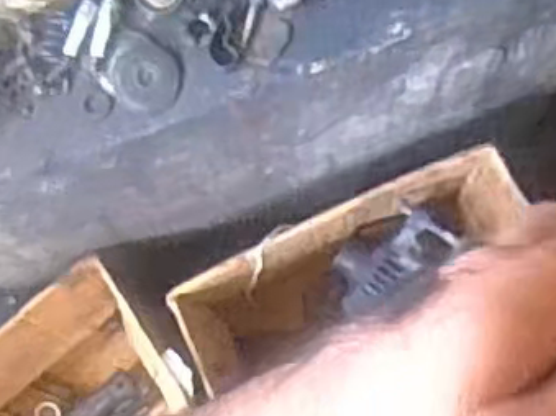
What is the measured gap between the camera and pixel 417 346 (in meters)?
0.219

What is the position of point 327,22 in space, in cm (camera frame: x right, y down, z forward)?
(3.5, -13.4, 78.4)

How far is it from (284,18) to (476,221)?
425 millimetres

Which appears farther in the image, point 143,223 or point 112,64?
point 143,223

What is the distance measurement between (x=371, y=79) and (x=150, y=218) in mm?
279

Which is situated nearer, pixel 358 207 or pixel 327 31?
pixel 327 31

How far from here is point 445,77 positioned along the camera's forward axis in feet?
3.065

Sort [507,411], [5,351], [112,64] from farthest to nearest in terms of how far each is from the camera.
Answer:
[5,351] > [112,64] > [507,411]

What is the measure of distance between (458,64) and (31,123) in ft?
1.187

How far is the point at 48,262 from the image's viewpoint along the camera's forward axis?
104.3cm

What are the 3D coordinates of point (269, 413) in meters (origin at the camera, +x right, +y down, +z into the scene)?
(-0.002, 0.044, 0.221)

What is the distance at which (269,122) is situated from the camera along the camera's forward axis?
34.64 inches

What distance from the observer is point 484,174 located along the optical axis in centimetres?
108.3

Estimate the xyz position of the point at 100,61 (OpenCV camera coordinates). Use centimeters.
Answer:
(-13.0, -10.8, 77.9)

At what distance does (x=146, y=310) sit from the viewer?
3.709 feet

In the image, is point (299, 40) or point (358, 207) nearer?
point (299, 40)

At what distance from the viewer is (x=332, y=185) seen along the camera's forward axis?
1160 millimetres

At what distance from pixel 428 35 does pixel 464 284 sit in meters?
0.602

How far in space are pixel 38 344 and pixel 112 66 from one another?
0.448 metres

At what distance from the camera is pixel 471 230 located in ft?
3.755

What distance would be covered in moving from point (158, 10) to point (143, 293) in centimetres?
42.2

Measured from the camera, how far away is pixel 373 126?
39.51 inches

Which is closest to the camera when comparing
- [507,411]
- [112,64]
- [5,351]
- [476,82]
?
[507,411]
